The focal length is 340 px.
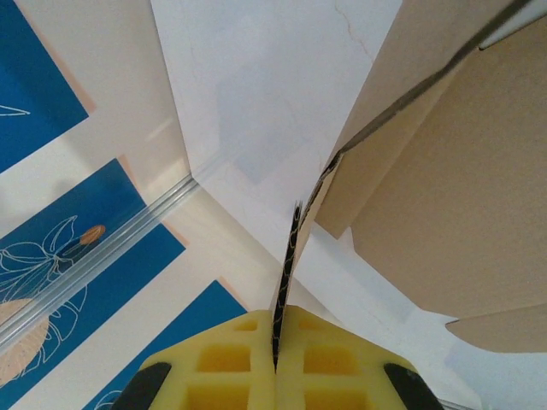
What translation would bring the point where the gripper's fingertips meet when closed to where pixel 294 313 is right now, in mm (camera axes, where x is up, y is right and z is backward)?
(6, 4, 9)

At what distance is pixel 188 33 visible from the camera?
0.388 m

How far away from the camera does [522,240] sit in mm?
237

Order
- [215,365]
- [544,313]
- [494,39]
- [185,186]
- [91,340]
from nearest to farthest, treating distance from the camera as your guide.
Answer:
[215,365]
[494,39]
[544,313]
[91,340]
[185,186]

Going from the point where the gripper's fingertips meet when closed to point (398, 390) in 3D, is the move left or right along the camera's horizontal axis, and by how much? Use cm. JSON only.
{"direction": "right", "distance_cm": 1.9}

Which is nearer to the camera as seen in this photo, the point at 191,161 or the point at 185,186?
the point at 191,161

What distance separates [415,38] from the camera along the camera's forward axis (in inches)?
7.54

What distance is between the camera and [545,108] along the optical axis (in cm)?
16.9

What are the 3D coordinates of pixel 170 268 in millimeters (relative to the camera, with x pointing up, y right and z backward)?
(-157, -250, -829)

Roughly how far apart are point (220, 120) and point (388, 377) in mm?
469

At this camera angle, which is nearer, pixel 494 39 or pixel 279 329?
pixel 279 329

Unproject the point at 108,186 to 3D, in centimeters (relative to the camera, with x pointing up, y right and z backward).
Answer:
(3.6, -32.3, -66.2)

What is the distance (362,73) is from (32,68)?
0.378m

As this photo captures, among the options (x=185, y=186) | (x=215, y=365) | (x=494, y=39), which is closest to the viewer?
(x=215, y=365)

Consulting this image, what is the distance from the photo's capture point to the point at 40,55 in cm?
38.4

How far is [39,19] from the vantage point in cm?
35.6

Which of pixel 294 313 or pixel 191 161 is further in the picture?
pixel 191 161

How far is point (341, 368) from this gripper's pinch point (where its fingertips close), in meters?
0.026

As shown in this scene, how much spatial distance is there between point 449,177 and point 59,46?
1.447 ft

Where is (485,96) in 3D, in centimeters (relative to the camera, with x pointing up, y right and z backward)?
(6.0, 11.9, -18.5)

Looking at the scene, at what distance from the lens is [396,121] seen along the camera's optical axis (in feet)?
0.792

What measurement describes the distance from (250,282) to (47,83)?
58.8 cm

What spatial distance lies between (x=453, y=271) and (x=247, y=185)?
1.197 ft

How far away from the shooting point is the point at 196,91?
1.587ft

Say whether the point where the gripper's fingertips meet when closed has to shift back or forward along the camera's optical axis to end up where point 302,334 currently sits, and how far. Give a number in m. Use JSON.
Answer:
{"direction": "back", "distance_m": 0.019}

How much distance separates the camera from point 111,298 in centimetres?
79.0

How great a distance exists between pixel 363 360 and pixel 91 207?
71.3 cm
